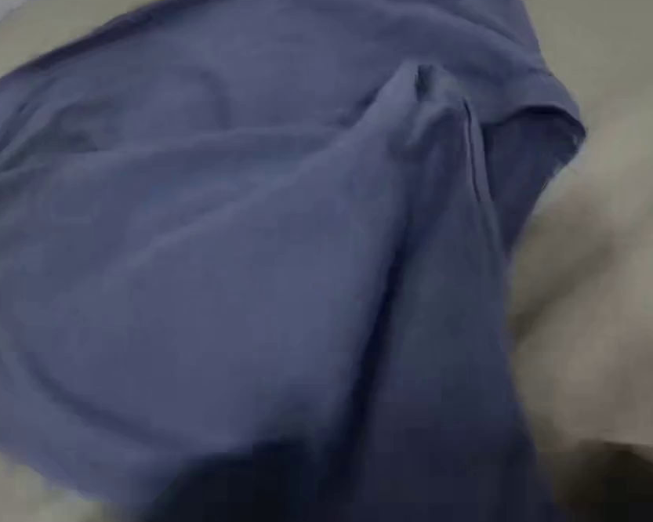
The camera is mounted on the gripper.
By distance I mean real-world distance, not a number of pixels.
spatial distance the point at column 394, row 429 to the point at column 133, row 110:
22 centimeters
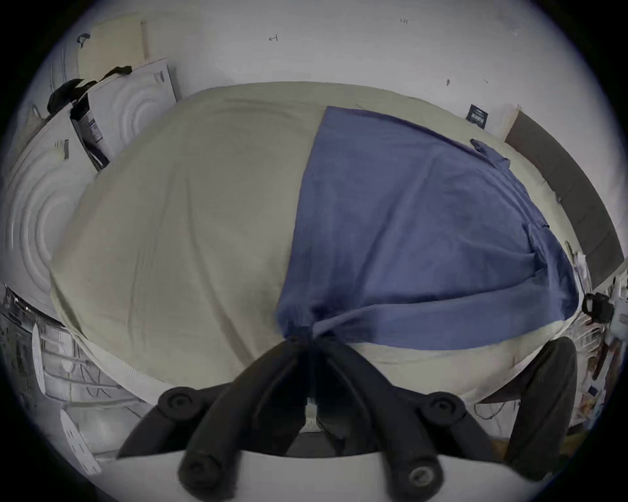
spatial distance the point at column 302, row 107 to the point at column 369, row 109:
18 centimeters
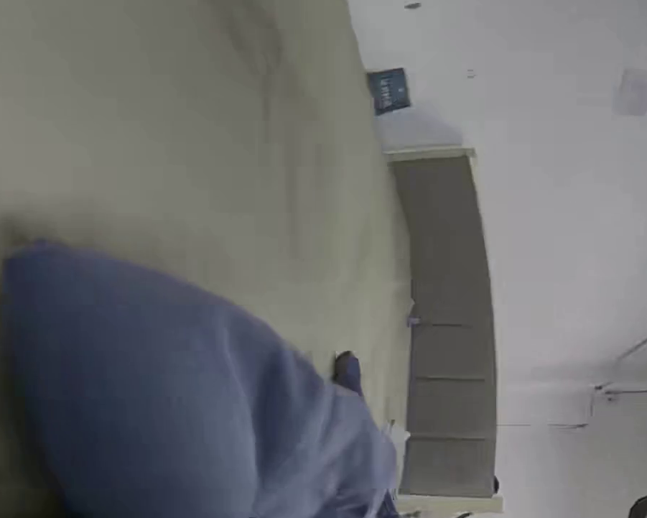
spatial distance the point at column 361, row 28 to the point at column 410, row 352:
93 centimeters
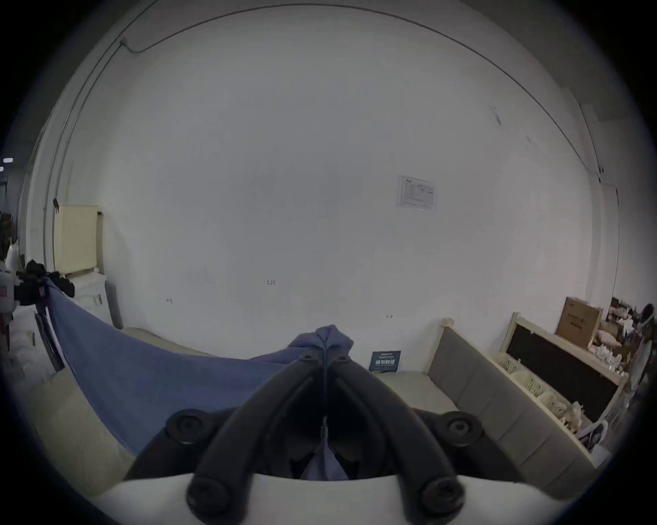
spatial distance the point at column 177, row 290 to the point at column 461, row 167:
175 centimeters
